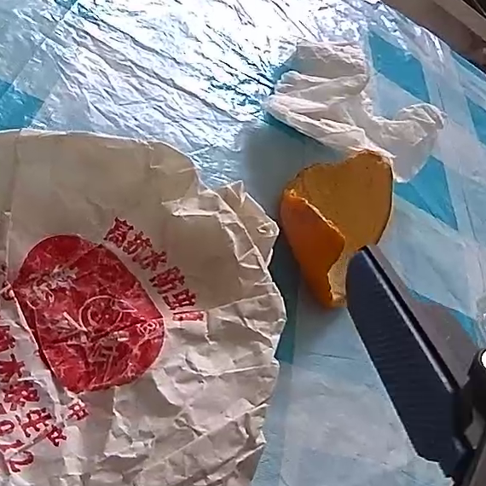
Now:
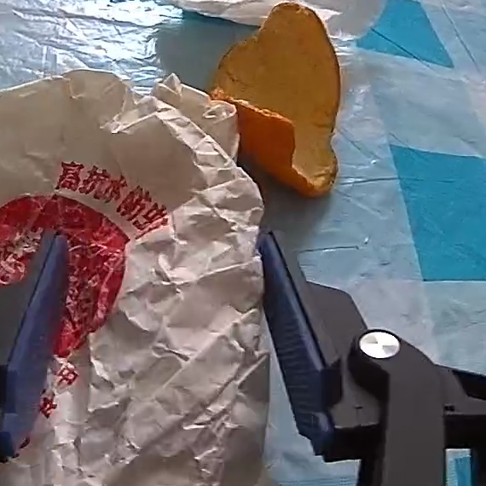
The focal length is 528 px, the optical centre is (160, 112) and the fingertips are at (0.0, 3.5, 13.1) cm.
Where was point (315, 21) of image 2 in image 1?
[387, 169]
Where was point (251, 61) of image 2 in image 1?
[323, 182]
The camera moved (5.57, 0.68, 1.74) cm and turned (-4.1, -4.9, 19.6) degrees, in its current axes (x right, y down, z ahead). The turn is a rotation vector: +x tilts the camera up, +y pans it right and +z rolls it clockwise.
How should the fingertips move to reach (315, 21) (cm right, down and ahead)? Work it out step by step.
In image 1: (387, 169)
Lens distortion: too large to triangulate
Depth by eye: about 17.2 cm
Right of the camera: about 5.3 cm
Down from the camera: about -3.1 cm
Offset = (right, down, depth) - fingertips = (5.3, -3.1, 17.2) - (0.0, 3.5, 13.1) = (5.3, -6.6, 4.1) cm
Between the fingers? no
